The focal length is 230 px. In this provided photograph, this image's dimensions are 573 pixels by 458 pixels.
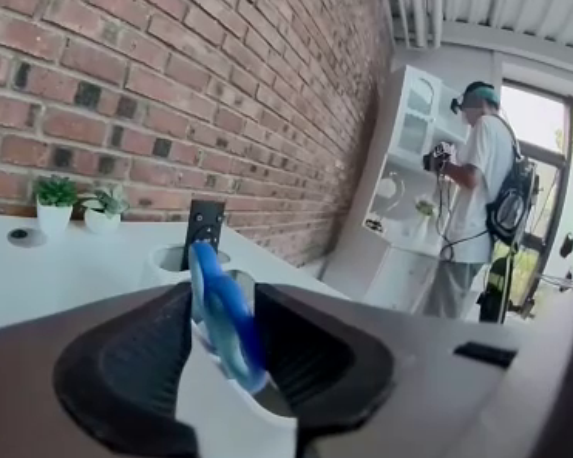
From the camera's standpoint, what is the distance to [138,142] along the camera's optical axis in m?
0.381

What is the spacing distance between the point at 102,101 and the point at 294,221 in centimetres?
104.5

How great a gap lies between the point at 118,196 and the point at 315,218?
51.51 inches

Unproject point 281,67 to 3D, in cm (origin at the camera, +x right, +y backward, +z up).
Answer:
(0.7, -65.7, 52.9)

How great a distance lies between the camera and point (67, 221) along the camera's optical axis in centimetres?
27.2

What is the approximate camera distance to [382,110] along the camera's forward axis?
5.550ft

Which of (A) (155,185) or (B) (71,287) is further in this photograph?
(A) (155,185)

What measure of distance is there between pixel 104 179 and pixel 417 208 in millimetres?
2076

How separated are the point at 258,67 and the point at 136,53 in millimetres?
379

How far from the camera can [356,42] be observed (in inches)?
44.08

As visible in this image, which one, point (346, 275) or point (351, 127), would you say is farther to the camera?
point (346, 275)

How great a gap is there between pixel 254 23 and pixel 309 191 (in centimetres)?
89.3

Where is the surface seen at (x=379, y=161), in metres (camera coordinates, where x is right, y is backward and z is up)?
(0.679, -1.638, 0.459)

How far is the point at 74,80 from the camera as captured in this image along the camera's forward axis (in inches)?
8.86

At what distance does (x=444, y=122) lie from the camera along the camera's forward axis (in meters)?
1.678

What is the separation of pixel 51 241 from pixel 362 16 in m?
1.790

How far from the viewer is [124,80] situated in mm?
296

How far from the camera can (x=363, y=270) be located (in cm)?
155.7

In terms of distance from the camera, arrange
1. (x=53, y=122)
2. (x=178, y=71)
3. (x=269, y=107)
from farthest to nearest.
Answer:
(x=269, y=107)
(x=178, y=71)
(x=53, y=122)

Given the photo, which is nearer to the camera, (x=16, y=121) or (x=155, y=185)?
(x=16, y=121)

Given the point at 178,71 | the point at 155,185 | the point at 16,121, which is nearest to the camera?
the point at 16,121

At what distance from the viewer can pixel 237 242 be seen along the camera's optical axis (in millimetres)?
572

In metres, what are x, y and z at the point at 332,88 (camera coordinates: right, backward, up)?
(0.264, -1.055, 0.688)
